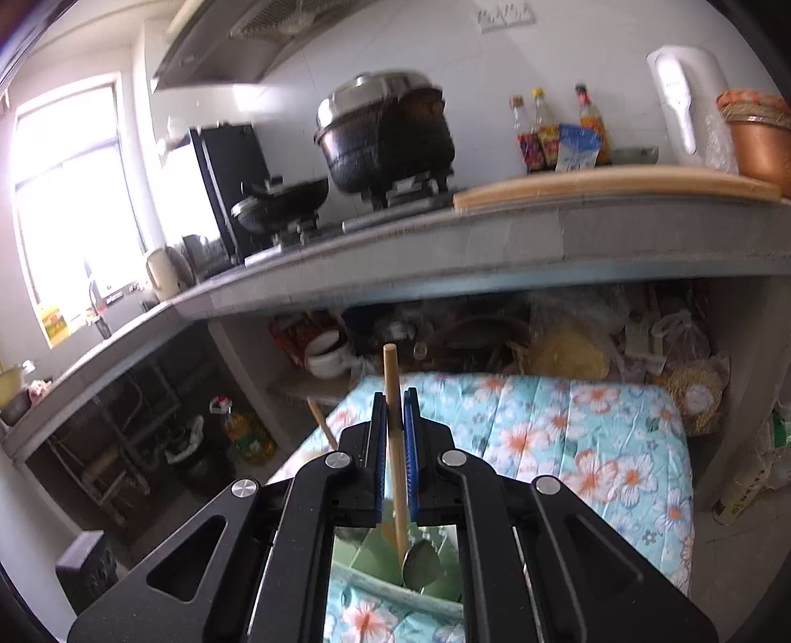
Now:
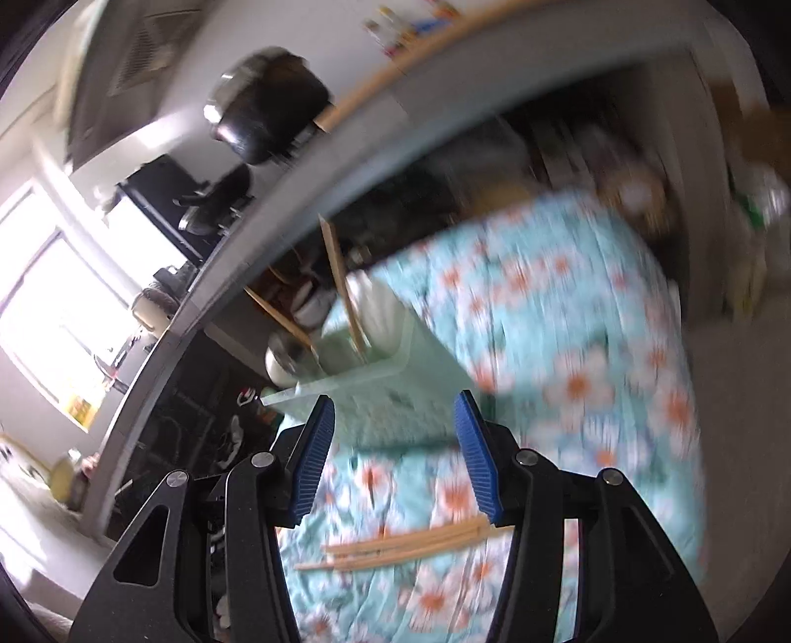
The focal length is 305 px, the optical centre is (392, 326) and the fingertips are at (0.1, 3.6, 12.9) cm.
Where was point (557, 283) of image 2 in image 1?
[623, 495]
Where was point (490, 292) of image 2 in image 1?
[558, 478]
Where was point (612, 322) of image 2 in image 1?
[655, 557]
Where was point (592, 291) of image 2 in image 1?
[649, 514]
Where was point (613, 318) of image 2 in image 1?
[657, 554]
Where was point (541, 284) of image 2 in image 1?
[608, 490]
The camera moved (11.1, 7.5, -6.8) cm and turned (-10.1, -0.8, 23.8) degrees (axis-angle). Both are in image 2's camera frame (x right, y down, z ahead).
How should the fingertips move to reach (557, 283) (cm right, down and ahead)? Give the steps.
Match in image 1: (623, 495)
Lens distortion: too large to triangulate
Depth by eye: about 29.3 cm
Right of the camera: about 18.0 cm
Down from the camera: about -4.7 cm
From the fingertips = (right, down, depth) - fingertips = (18.0, -4.7, 29.3) - (0.1, 3.6, 12.9) = (17.9, -8.3, 16.4) cm
Between the fingers? no
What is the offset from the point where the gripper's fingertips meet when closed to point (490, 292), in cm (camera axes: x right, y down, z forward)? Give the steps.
Match in image 1: (558, 478)
Lens distortion: too large to triangulate
Depth by eye: about 35.1 cm
Right of the camera: about 11.8 cm
Down from the camera: about -4.2 cm
From the fingertips = (right, down, depth) - fingertips = (11.8, -4.2, 35.1) - (0.1, 3.6, 12.9) = (11.7, -7.8, 22.2) cm
Between the fingers? no
